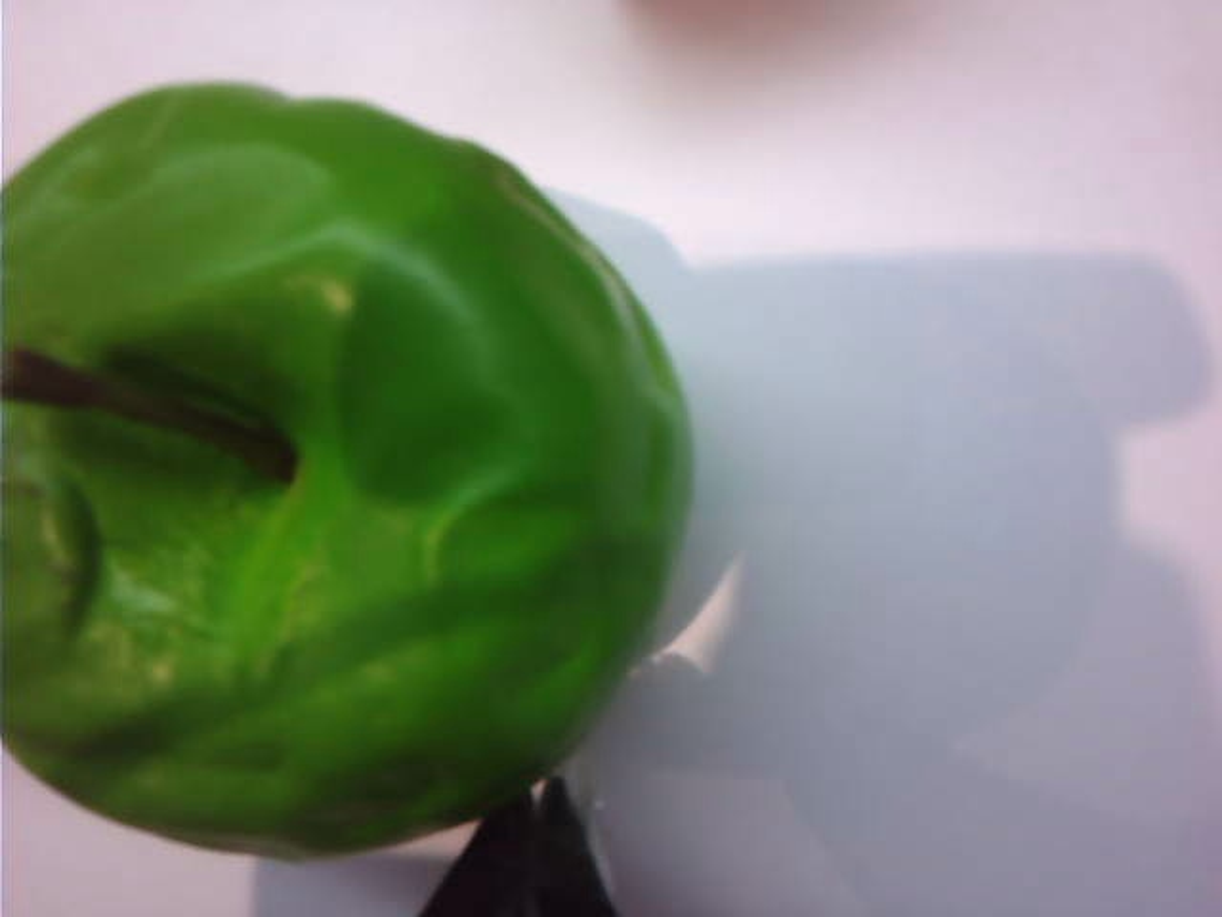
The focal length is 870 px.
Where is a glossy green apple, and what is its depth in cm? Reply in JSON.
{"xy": [325, 478], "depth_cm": 6.6}
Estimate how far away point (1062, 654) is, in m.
0.125
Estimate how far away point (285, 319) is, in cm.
6.5
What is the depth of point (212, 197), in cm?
6.7
